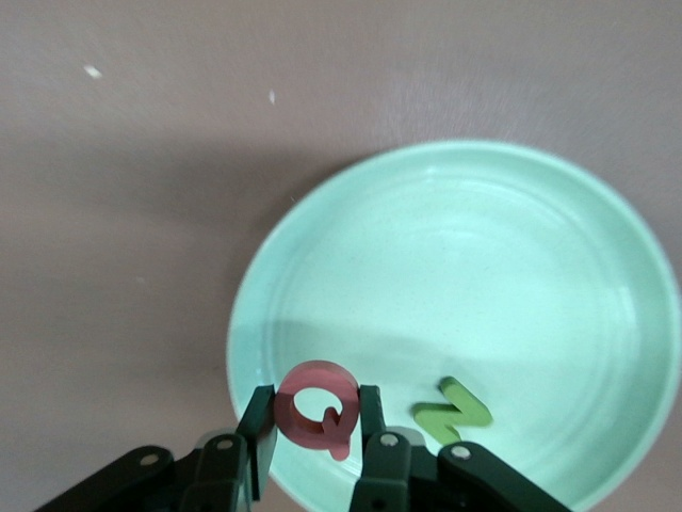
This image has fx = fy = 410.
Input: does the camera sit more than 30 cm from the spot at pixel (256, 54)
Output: no
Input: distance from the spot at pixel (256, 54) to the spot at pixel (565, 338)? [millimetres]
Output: 194 mm
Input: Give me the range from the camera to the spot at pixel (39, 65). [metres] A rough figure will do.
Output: 0.18 m
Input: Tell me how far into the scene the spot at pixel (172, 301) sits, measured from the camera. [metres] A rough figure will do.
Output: 0.21 m
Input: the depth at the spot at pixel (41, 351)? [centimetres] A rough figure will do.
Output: 22 cm
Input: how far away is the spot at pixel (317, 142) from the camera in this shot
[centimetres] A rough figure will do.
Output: 19 cm
